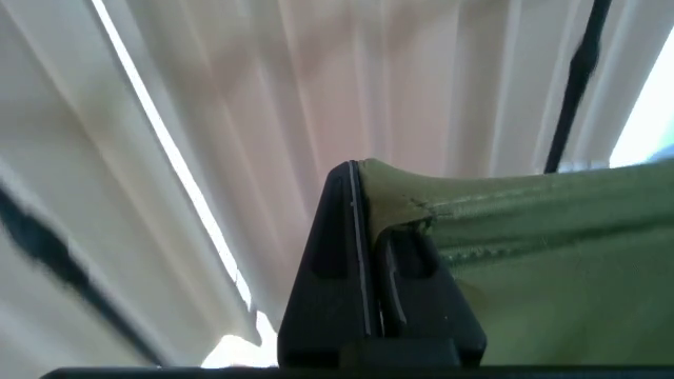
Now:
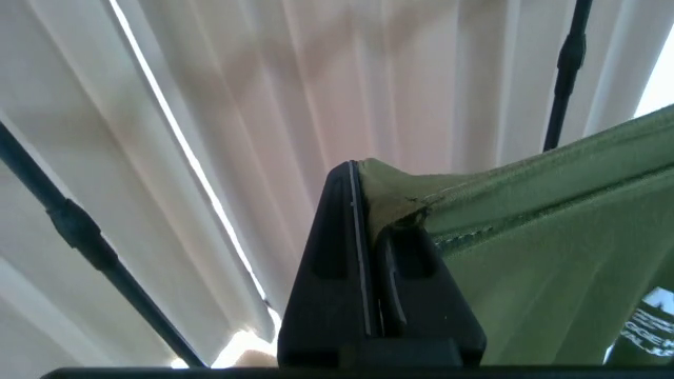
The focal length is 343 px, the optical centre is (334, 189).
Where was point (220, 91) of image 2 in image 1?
[207, 86]
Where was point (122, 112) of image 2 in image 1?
[98, 106]
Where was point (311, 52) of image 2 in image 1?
[306, 46]
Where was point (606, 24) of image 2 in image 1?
[605, 28]
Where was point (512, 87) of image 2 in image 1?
[511, 90]
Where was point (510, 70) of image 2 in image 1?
[510, 71]
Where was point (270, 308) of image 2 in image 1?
[257, 315]
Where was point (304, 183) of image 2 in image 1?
[296, 186]
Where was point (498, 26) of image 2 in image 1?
[500, 26]
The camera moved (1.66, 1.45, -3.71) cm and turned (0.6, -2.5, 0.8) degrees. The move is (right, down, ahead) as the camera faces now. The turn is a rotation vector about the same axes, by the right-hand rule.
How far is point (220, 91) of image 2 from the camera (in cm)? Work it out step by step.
In image 1: (207, 86)
Lens distortion: small
With the camera's turn undone = (207, 86) rotated by (-0.6, 2.5, -0.8) degrees = (223, 93)
Disparity in x = 223 - 220 = 3 px, too small to triangulate
Depth ~ 59.2 cm
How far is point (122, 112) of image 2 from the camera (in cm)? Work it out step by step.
In image 1: (98, 106)
Lens distortion: small
With the camera's turn undone = (98, 106) rotated by (-0.6, 2.5, -0.8) degrees = (119, 115)
Disparity in x = 119 - 122 = -3 px, too small to triangulate
Depth ~ 55.5 cm
